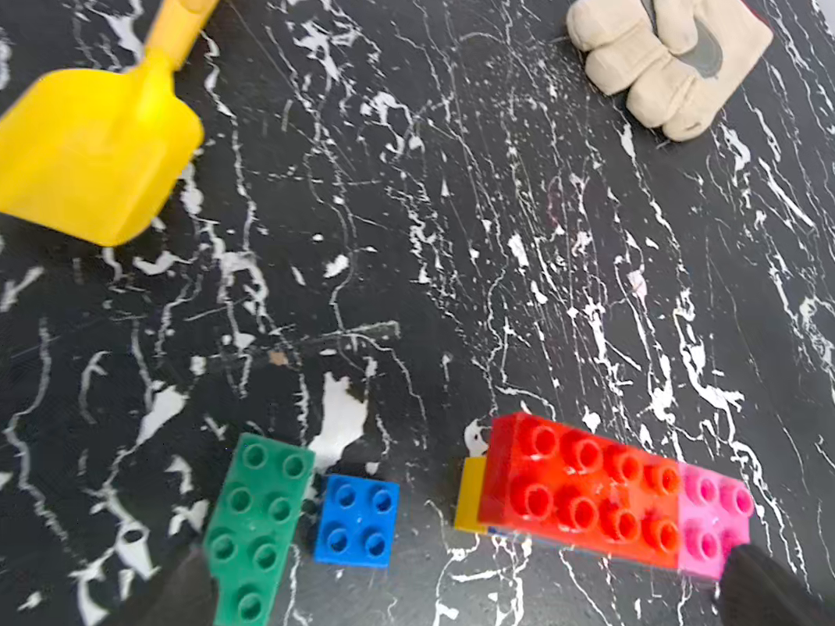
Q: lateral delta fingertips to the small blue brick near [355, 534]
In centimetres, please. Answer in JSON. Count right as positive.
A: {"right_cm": -4.8}
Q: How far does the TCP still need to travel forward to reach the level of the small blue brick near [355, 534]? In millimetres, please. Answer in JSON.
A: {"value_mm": 88}
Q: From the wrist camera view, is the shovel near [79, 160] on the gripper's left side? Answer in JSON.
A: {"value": true}
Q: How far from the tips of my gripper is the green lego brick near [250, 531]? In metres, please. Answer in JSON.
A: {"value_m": 0.144}
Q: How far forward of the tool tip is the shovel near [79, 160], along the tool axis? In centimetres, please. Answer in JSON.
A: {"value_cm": 16.4}
